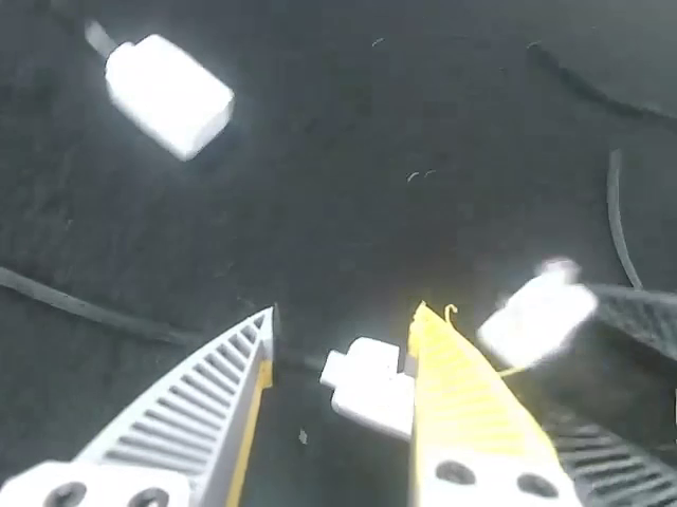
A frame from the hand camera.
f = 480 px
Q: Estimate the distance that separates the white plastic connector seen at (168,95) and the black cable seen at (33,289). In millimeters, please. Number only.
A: 95
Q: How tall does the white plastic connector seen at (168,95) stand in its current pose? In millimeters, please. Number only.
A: 20
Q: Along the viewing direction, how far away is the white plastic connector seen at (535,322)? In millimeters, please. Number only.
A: 118
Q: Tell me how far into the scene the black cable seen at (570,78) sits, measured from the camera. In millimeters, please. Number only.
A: 309
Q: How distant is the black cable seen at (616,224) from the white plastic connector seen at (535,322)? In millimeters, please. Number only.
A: 191
